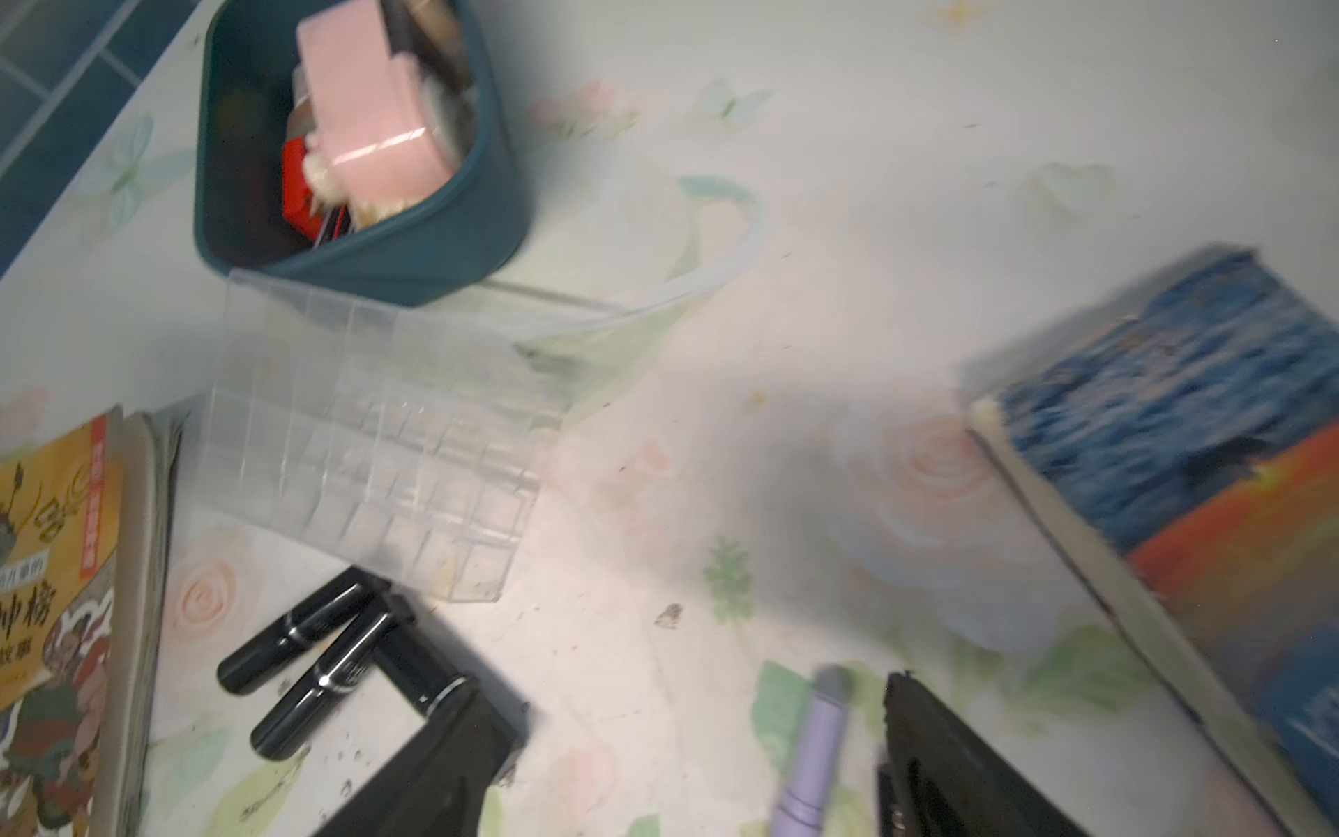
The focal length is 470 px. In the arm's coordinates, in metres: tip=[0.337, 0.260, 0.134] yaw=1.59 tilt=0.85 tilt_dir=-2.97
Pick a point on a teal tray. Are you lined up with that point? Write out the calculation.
Teal tray: pixel (434, 246)
Spot straight below the gripper: (725, 665)
Gap right in the picture ≈ -0.142 m
Gap up in the picture ≈ 0.187 m
Picture right, in the arm's axes = (cos(yaw), sin(yaw)) = (cos(1.59), sin(1.59)) = (-0.019, 1.000)
Picture up, in the arm's axes = (-sin(yaw), cos(yaw)) = (-1.000, -0.019)
Move = gap right · picture right + gap up · picture up = -0.142 · (-0.019, 1.000) + 0.187 · (-1.000, -0.019) = (-0.184, -0.146) m
Goal = tip + move = (0.337, 0.260) + (-0.184, -0.146) = (0.153, 0.114) m
Distance to move = √((-0.184)² + (-0.146)²) = 0.235 m
Lined up (within 0.02 m)? 0.235 ≥ 0.02, so no
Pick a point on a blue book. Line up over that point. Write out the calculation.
Blue book: pixel (1194, 448)
Spot straight below the gripper: (725, 665)
Gap right in the picture ≈ 0.190 m
Gap up in the picture ≈ 0.077 m
Picture right, in the arm's axes = (cos(yaw), sin(yaw)) = (cos(1.59), sin(1.59)) = (-0.019, 1.000)
Picture up, in the arm's axes = (-sin(yaw), cos(yaw)) = (-1.000, -0.019)
Move = gap right · picture right + gap up · picture up = 0.190 · (-0.019, 1.000) + 0.077 · (-1.000, -0.019) = (-0.081, 0.189) m
Goal = tip + move = (0.337, 0.260) + (-0.081, 0.189) = (0.256, 0.449) m
Distance to move = √((-0.081)² + 0.189²) = 0.206 m
Already lined up (within 0.02 m)? 0.206 ≥ 0.02, so no
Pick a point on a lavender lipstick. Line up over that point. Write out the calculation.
Lavender lipstick: pixel (811, 754)
Spot straight below the gripper: (725, 665)
Gap right in the picture ≈ 0.034 m
Gap up in the picture ≈ -0.030 m
Picture right, in the arm's axes = (cos(yaw), sin(yaw)) = (cos(1.59), sin(1.59)) = (-0.019, 1.000)
Picture up, in the arm's axes = (-sin(yaw), cos(yaw)) = (-1.000, -0.019)
Move = gap right · picture right + gap up · picture up = 0.034 · (-0.019, 1.000) + (-0.030) · (-1.000, -0.019) = (0.029, 0.035) m
Goal = tip + move = (0.337, 0.260) + (0.029, 0.035) = (0.366, 0.295) m
Distance to move = √(0.029² + 0.035²) = 0.045 m
Already lined up (within 0.02 m)? 0.045 ≥ 0.02, so no
